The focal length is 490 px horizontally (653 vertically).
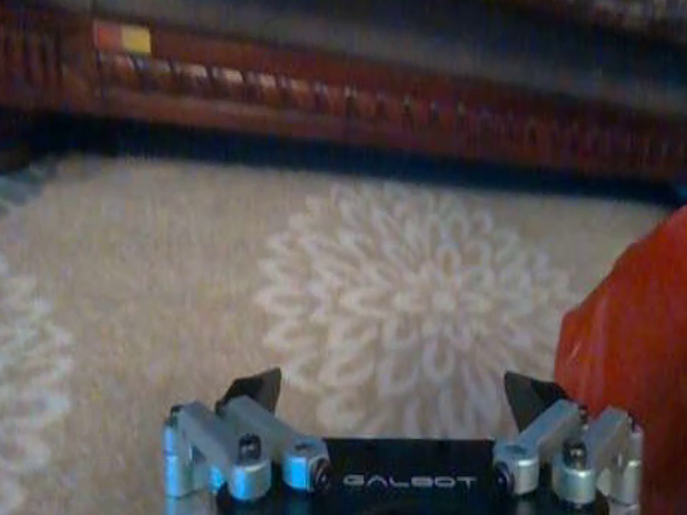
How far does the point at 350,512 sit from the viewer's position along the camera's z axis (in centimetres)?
11.7

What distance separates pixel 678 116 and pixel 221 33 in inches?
28.42

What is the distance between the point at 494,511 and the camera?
11.5cm

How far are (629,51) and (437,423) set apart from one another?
1.717ft

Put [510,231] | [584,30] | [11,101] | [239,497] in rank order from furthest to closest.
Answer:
[510,231]
[584,30]
[11,101]
[239,497]

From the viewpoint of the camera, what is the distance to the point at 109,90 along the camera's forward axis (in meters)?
0.545

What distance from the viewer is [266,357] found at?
482 millimetres

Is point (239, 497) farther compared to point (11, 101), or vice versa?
point (11, 101)

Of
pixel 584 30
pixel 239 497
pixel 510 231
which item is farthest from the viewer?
pixel 510 231

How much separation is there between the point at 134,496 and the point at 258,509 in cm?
29.2

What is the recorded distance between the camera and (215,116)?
0.587m

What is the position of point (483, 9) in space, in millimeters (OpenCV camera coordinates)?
(181, -240, 607)

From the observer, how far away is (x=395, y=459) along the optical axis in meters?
0.135

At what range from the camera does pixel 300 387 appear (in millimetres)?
465

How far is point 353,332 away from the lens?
1.736 feet

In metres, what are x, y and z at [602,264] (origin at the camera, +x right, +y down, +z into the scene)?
(0.407, 0.008, 0.741)

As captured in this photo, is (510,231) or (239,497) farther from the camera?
(510,231)

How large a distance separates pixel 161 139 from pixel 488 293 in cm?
49.1

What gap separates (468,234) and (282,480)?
0.625 meters

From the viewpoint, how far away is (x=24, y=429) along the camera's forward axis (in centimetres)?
38.6

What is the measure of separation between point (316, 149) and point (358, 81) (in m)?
0.196

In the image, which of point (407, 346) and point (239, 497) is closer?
point (239, 497)

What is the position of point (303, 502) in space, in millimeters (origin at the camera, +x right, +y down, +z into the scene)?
(-10, 45, 123)
